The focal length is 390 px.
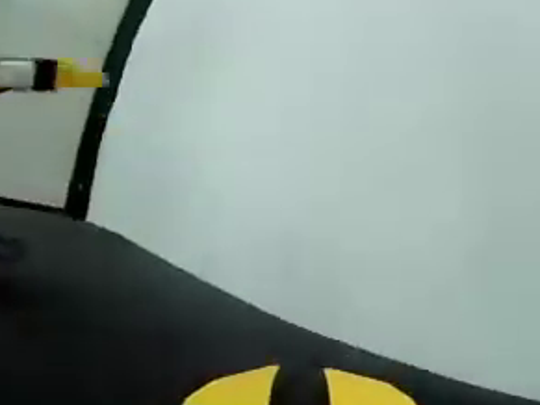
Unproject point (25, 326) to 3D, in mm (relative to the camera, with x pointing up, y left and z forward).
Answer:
(-107, 215, 278)

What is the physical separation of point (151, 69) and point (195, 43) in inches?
5.66

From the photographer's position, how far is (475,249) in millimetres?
381

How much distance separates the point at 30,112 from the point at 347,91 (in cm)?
75.4

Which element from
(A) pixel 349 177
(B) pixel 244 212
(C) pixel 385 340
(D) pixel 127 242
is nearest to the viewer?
(C) pixel 385 340

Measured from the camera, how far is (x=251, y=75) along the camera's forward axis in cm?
62.4

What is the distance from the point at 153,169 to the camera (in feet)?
2.42

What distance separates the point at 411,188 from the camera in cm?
43.8

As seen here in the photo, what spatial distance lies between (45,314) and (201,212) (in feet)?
1.15

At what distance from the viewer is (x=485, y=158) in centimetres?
38.9

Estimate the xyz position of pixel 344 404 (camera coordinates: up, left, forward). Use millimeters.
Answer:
(-49, -17, 83)

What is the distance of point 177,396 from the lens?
0.25 m

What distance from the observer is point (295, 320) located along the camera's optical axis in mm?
501

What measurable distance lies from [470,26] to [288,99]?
0.928ft

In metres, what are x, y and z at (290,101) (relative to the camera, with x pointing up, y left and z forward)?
(0.150, -0.029, 0.566)

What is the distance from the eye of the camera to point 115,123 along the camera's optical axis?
87.0 centimetres

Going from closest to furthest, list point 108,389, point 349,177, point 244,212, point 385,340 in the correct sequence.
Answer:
point 108,389, point 385,340, point 349,177, point 244,212

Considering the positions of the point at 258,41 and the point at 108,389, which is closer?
the point at 108,389

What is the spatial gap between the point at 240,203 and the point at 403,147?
0.26m

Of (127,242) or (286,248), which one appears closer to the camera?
(286,248)

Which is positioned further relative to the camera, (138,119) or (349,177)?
(138,119)

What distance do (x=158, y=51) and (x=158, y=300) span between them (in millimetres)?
591

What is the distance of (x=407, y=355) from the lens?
406mm
